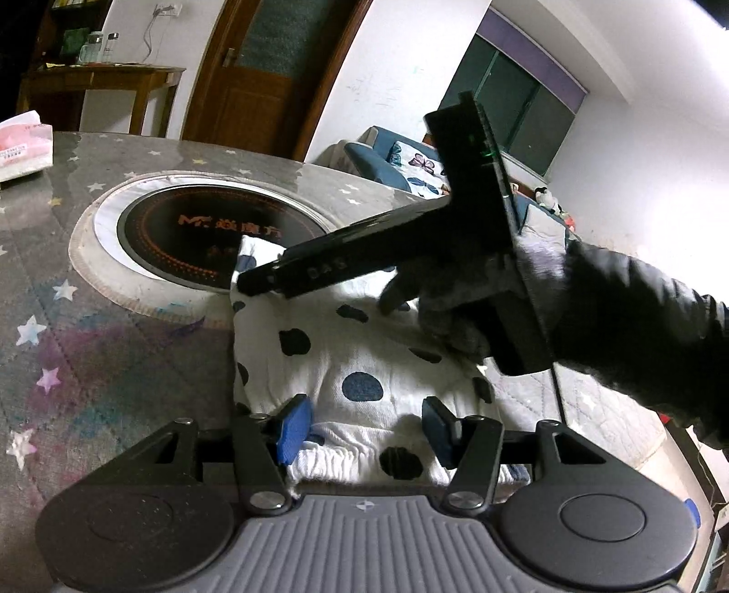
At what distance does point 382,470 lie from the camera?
0.473ft

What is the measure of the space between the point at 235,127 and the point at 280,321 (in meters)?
2.424

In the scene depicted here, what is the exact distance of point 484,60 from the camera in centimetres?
241.4

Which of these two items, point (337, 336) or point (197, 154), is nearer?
point (337, 336)

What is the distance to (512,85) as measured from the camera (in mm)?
2640

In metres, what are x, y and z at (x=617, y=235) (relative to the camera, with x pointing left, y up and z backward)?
(-2.471, 0.855, -2.601)

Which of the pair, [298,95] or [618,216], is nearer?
[298,95]

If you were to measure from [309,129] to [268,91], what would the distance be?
461 mm

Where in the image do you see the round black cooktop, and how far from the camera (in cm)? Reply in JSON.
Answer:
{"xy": [213, 233], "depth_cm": 29.7}

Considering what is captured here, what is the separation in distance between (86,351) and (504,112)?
12.619 ft

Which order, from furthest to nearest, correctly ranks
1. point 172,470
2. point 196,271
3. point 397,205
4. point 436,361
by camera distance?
point 397,205 → point 196,271 → point 436,361 → point 172,470

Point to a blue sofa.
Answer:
(387, 164)

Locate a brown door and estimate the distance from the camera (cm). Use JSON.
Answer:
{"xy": [255, 77], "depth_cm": 180.1}

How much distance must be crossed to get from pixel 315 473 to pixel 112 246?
0.246 meters

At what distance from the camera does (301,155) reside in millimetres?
2089

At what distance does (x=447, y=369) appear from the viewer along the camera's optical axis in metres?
0.210

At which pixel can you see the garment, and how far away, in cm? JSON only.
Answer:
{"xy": [360, 361], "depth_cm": 18.7}

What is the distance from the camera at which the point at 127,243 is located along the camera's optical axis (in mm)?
231

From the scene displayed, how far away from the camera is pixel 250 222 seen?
341mm

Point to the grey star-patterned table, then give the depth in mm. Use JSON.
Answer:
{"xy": [91, 346], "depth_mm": 147}

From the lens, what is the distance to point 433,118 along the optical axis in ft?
0.508

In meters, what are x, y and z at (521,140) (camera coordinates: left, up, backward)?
(-1.702, 2.012, -3.095)
